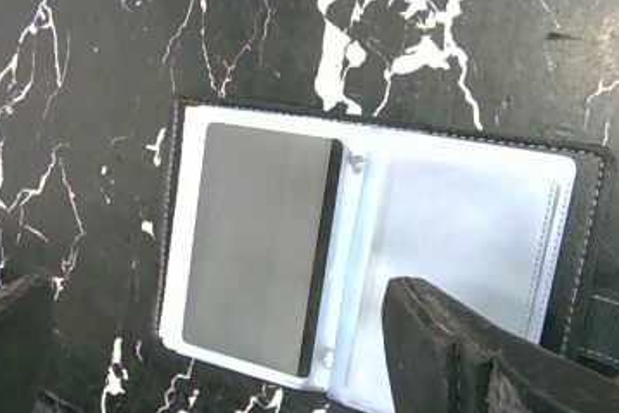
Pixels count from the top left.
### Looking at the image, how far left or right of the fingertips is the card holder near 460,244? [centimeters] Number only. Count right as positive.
7.4

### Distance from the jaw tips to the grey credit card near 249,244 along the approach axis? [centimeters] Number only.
6.7

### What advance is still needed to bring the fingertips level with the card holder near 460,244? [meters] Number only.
0.046

